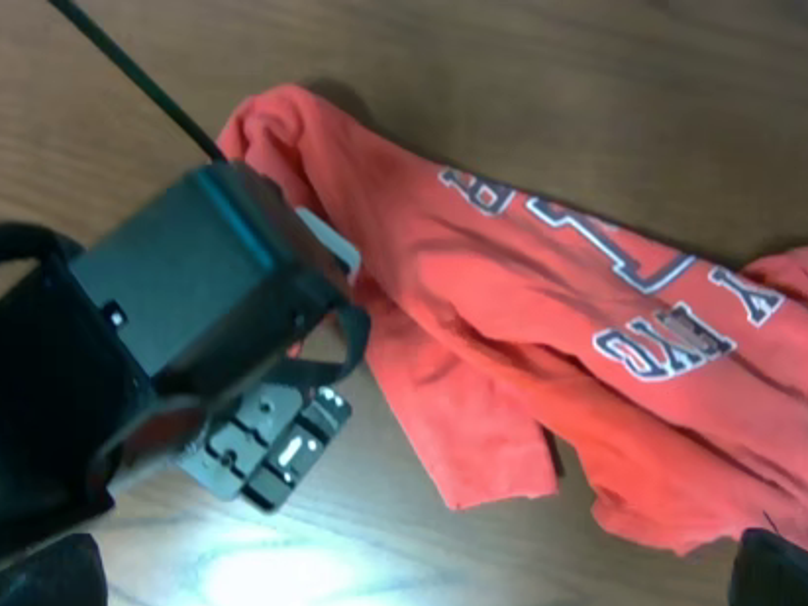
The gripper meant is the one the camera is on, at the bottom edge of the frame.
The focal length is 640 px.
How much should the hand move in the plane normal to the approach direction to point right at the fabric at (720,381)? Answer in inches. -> Shift 7 in right and 4 in down.
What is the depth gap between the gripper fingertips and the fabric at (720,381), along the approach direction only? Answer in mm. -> About 272 mm.
